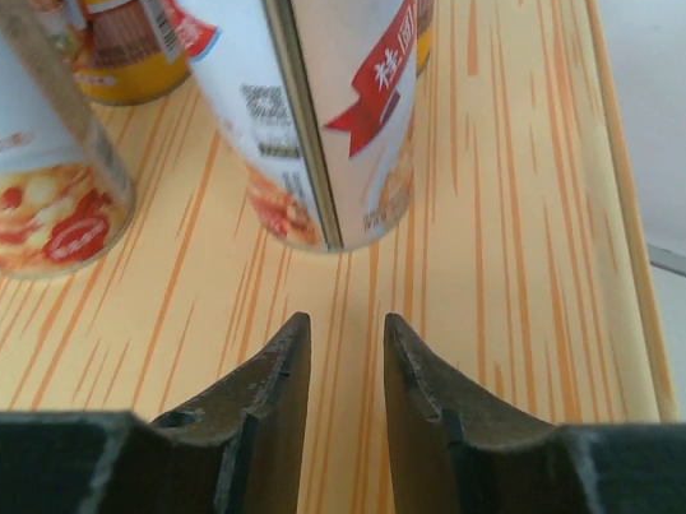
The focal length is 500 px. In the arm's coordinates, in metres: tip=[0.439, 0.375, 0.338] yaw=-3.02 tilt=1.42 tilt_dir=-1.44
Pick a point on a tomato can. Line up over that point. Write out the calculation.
Tomato can: pixel (37, 198)
Spot straight below the gripper: (349, 345)
Gap right in the image ≈ -0.096 m
Gap up in the image ≈ 0.038 m
Image right, in the arm's axes = (cos(yaw), sin(yaw)) = (cos(-3.02), sin(-3.02)) = (-0.993, -0.121)
Image up, in the arm's axes = (-sin(yaw), cos(yaw)) = (0.121, -0.993)
Move = gap right × image right + gap up × image up = -0.096 × (-0.993, -0.121) + 0.038 × (0.121, -0.993) = (0.100, -0.026) m
Goal = tip + move = (0.439, 0.375) + (0.100, -0.026) = (0.539, 0.349) m
Distance to move = √(0.100² + (-0.026)²) = 0.103 m
Lined up before moving (within 0.02 m)? 0.103 ≥ 0.02, so no
